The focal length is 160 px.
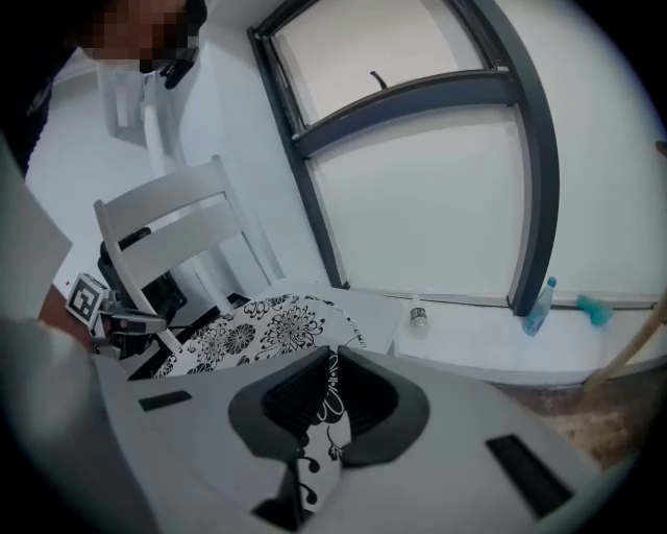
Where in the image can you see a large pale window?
[417, 198]

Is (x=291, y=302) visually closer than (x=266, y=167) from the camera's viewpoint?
Yes

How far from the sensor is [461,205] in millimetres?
438

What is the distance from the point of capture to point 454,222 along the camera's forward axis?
18.80 inches

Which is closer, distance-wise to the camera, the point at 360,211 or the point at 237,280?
the point at 360,211

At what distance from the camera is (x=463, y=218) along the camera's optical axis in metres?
0.453

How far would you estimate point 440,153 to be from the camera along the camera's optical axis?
0.392 m

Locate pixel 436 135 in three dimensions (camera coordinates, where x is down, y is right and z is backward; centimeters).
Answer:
(-42.8, 32.9, -36.5)

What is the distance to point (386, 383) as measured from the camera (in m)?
0.062

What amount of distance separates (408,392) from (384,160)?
0.655 metres

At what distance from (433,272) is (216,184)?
0.840m

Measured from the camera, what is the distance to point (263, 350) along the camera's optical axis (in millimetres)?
212

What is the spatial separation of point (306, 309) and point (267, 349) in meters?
0.091

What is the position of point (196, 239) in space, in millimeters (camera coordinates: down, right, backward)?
(-71, -346, -318)

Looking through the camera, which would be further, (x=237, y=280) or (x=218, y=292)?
(x=237, y=280)

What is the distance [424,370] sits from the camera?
0.068 metres

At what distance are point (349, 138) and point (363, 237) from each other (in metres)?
0.429

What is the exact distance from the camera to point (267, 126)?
1.664 feet
